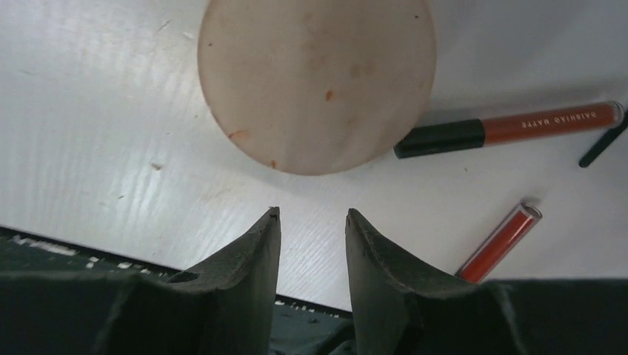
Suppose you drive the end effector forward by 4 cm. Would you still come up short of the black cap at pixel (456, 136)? No.
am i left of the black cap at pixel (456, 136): Yes.
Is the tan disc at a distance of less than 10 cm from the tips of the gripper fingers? Yes.
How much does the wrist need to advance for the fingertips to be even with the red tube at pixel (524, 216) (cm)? 2 cm.
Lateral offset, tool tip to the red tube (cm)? Right 12 cm.
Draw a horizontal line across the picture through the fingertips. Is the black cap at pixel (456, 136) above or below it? Above.
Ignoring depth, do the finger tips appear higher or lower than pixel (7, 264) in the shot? Higher.
